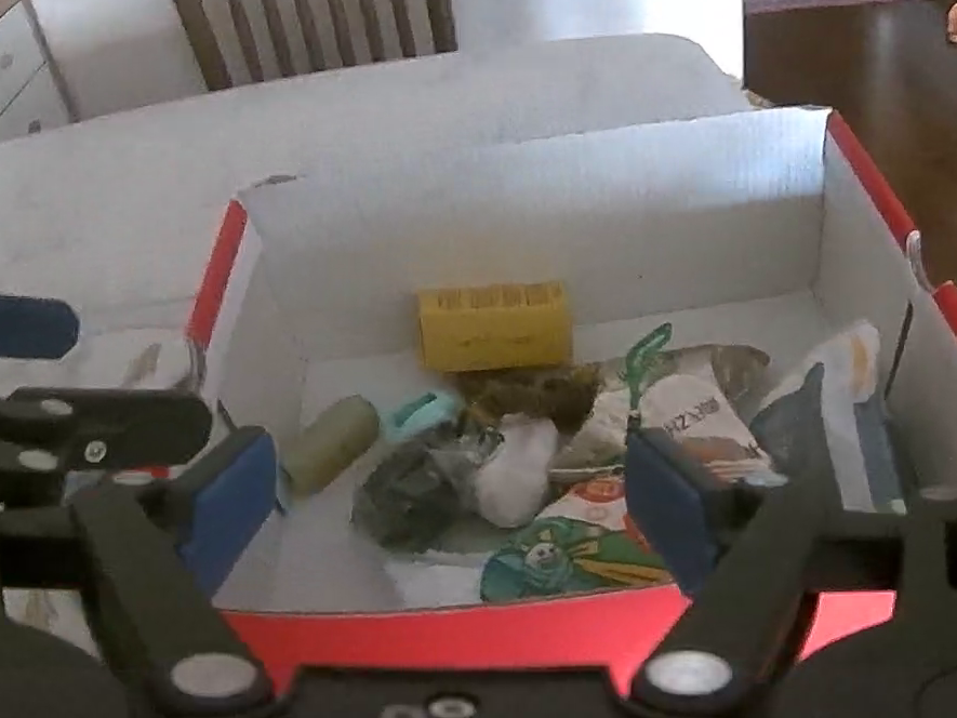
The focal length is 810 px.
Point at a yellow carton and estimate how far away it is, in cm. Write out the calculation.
Pixel: (492, 340)
Edges: (418, 333), (572, 323)
Apparent span = √((572 - 418)² + (333 - 323)²) = 154 px
Physical span ≈ 7.1 cm
Depth = focal length · physical span / apparent span = 810 · 7.1 / 154 = 37.3 cm
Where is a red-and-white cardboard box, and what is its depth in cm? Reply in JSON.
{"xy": [534, 209], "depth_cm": 36.6}
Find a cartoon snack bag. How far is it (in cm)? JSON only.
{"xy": [567, 550], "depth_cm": 24.4}
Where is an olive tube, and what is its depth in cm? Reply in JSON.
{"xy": [328, 442], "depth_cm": 35.3}
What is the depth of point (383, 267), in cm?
38.3
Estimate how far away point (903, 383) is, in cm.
27.7
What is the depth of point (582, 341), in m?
0.396
